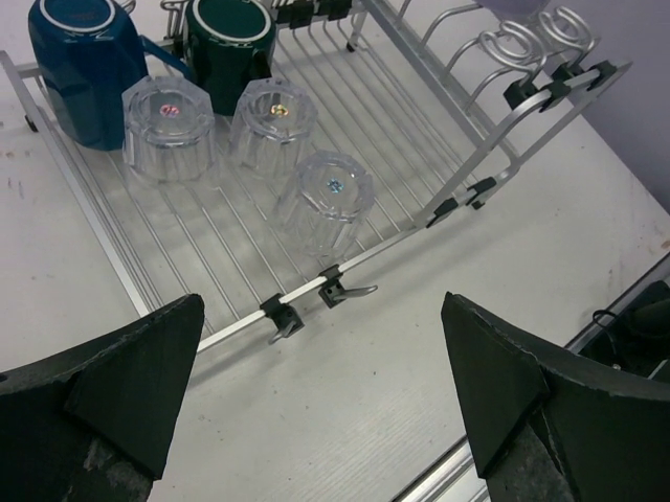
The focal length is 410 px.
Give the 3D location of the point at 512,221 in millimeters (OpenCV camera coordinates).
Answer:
(232, -45, 552)

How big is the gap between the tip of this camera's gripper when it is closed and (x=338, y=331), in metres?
0.271

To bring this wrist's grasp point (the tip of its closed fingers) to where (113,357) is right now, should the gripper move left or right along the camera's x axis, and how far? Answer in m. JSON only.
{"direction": "left", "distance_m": 0.044}

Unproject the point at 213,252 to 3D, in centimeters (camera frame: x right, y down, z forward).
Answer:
(-12.9, -0.2, 40.8)

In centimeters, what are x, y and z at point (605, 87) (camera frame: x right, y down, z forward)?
(21.7, -13.7, 33.2)

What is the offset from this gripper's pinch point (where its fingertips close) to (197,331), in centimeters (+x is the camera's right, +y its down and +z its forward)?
(-4.3, 0.3, -0.4)

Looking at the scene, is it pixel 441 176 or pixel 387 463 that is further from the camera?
pixel 441 176

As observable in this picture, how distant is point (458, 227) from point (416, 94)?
21.7cm

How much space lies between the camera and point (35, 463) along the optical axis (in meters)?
0.070

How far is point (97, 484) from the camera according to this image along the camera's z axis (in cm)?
8.7

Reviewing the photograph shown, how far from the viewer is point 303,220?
32.6cm

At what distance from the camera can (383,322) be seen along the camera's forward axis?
432mm

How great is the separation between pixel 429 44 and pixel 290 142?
17.86 inches

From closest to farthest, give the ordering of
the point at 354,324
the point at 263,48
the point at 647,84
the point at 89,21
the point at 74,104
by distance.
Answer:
the point at 89,21
the point at 74,104
the point at 263,48
the point at 354,324
the point at 647,84

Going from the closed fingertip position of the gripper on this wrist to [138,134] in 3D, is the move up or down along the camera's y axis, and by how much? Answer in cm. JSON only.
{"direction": "up", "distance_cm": 11.0}

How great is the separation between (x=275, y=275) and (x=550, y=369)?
351 mm

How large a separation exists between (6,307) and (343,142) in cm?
38.3

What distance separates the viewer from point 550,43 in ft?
0.955

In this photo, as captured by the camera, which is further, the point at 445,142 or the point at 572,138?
the point at 572,138

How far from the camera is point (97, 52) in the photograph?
0.948 feet

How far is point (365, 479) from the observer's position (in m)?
0.364

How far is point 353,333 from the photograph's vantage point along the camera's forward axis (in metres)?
0.418

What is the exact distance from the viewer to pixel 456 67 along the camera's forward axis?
0.657 meters

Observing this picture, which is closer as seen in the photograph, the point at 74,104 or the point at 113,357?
the point at 113,357

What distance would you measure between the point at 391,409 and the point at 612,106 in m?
0.667

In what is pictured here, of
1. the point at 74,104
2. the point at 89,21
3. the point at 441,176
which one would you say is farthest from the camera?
the point at 441,176

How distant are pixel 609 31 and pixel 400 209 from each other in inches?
20.33
